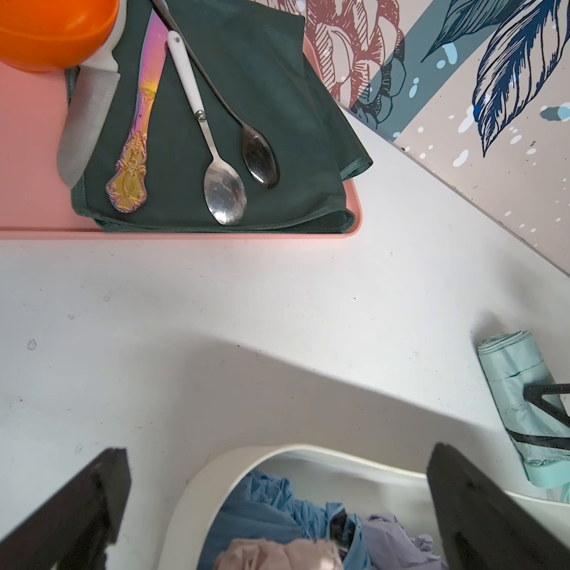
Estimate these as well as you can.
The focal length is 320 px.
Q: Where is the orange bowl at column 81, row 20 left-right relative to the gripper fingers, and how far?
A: About 132 millimetres to the left, I think.
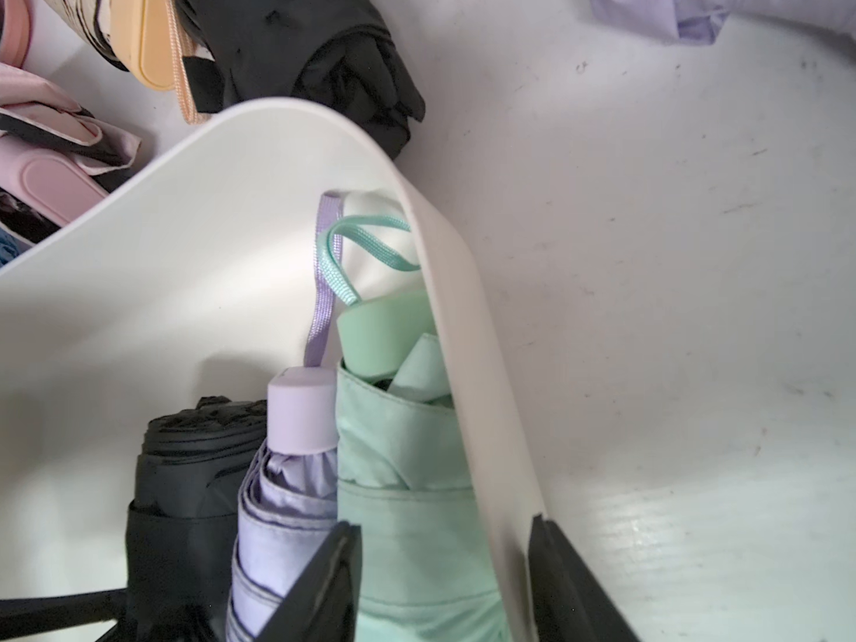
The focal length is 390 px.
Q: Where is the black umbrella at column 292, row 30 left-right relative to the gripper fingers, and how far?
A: About 50 millimetres to the left, I think.
